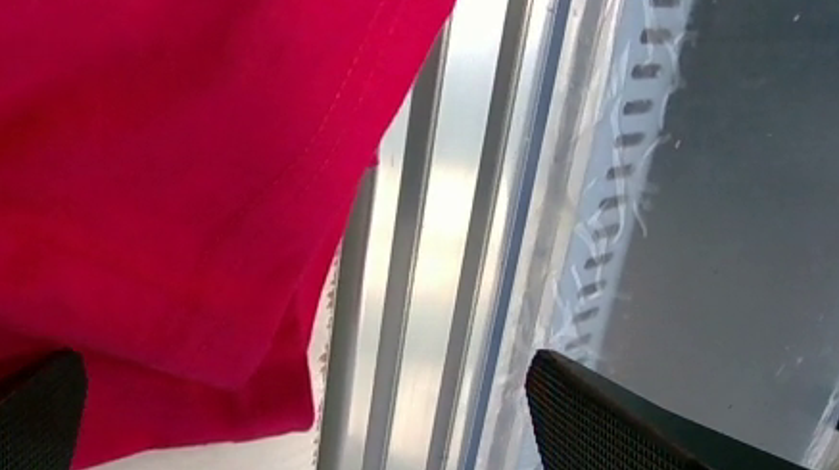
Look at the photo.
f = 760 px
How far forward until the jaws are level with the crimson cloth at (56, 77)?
0.017 metres

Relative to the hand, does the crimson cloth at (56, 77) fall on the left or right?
Left

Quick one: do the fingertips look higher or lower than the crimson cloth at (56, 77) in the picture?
Lower

